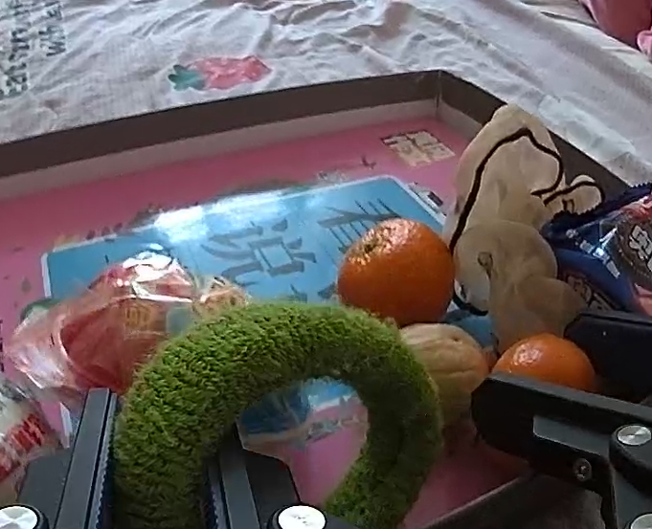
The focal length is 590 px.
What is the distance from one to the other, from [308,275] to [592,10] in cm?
63.3

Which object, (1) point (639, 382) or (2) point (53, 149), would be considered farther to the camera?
(2) point (53, 149)

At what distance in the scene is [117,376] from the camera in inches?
4.88

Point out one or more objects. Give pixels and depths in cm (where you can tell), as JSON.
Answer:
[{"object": "fuzzy green ring", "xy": [267, 411]}, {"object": "bed", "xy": [76, 57], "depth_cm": 39.8}]

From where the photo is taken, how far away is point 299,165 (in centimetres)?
29.2

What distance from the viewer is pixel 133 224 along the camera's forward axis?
9.70 inches

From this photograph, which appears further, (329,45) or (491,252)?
(329,45)

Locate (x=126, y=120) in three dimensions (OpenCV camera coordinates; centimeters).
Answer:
(-9.4, -7.1, 26.9)

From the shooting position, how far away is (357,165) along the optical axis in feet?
0.971

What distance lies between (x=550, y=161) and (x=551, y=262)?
3.8cm

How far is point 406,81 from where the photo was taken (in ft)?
1.080

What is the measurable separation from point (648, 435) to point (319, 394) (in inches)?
4.12

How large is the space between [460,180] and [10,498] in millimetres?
153

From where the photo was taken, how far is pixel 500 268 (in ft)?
0.586

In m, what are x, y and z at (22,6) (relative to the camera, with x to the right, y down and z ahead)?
(-0.292, -0.266, 0.498)

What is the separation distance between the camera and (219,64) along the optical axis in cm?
40.2

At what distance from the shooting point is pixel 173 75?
0.381m

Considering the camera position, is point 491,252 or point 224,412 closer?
point 224,412
